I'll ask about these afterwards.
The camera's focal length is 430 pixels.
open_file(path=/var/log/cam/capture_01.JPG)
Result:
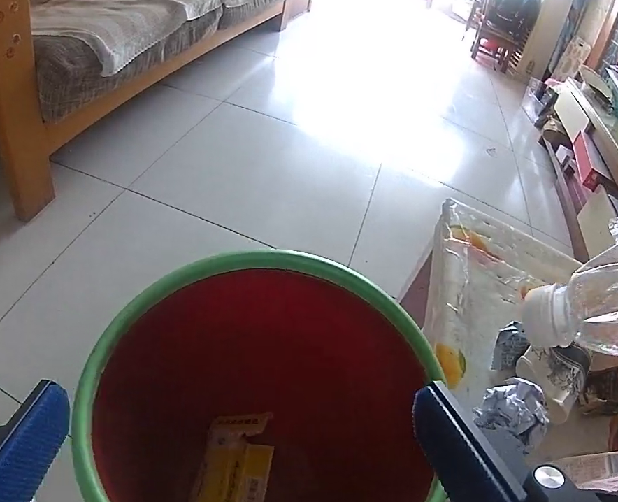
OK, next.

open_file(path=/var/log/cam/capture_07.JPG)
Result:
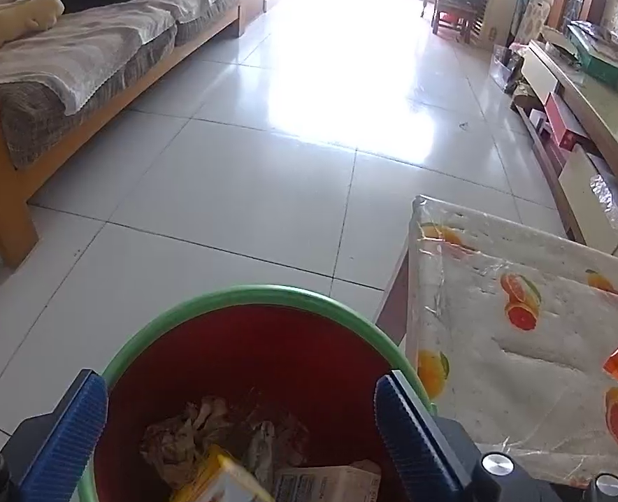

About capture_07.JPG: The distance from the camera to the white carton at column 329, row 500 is 26.3 cm.
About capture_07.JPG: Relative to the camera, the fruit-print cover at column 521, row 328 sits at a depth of 39.0 cm.
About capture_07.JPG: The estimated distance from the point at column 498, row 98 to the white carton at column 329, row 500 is 237.2 cm.
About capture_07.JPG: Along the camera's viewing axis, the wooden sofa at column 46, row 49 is 90.9 cm out.
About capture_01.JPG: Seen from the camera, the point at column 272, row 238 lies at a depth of 101.9 cm.
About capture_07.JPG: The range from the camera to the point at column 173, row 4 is 128.2 cm.
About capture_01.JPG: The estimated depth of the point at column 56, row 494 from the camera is 50.9 cm.
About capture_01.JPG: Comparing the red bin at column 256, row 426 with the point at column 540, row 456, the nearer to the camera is the point at column 540, row 456.
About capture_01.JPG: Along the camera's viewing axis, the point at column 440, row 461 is 9.1 cm out.
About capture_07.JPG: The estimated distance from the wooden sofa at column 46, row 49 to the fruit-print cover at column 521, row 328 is 121.8 cm.
